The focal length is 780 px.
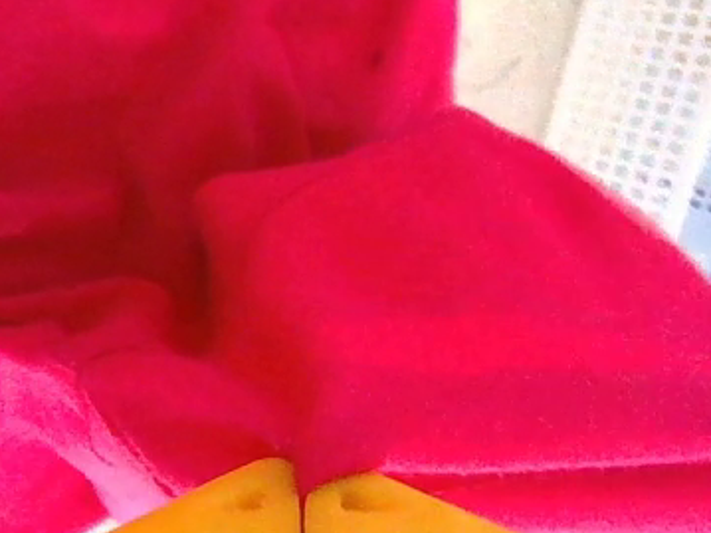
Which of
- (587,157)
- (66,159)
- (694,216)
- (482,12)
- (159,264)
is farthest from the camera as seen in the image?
(694,216)

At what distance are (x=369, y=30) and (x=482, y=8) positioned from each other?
6.69 inches

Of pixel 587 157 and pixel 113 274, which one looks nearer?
pixel 113 274

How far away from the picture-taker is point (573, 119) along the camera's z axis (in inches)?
20.23

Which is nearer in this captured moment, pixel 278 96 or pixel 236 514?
pixel 236 514

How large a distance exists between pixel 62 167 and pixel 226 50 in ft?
0.18

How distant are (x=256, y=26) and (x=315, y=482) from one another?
161 millimetres

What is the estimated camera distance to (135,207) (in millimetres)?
226

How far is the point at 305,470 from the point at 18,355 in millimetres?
120

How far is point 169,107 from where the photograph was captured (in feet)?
0.70

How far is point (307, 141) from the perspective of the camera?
255 mm

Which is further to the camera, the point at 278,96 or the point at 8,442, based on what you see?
the point at 278,96

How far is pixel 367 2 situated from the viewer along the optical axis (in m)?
0.25

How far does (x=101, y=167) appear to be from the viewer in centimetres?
21.5

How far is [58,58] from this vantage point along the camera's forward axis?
0.608 feet

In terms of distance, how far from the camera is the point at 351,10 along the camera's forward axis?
0.25m

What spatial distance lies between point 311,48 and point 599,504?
0.557 ft

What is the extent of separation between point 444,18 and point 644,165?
0.827ft

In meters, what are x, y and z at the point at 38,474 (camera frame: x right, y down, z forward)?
(-0.095, 0.062, 0.230)

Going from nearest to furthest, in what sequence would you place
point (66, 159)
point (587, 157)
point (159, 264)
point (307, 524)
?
point (307, 524)
point (66, 159)
point (159, 264)
point (587, 157)

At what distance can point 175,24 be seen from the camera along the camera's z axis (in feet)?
0.66

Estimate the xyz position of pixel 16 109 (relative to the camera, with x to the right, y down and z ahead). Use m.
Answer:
(-0.084, -0.039, 0.184)

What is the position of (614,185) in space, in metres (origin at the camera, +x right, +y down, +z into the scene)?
(0.159, -0.051, 0.489)
